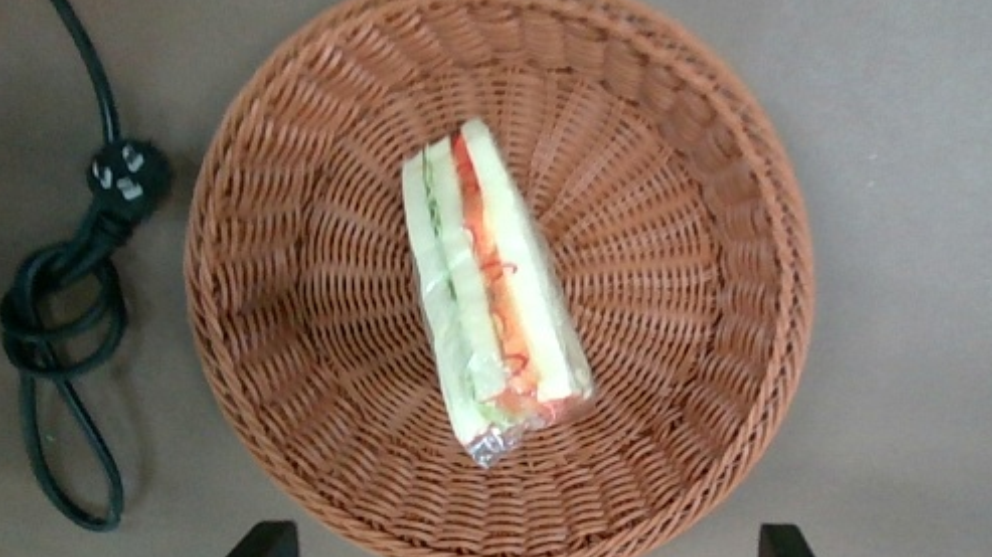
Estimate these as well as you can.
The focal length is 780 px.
**Checking: how far is the basket at <689, 397> from the sandwich at <491, 294>?**
Around 14.1 centimeters, point to point.

**Set the gripper width for the basket at <689, 397>: how wide is it?**
Around 28.9 centimeters across.

**The sandwich at <491, 294> or the basket at <689, 397>, which one's closer?**
the sandwich

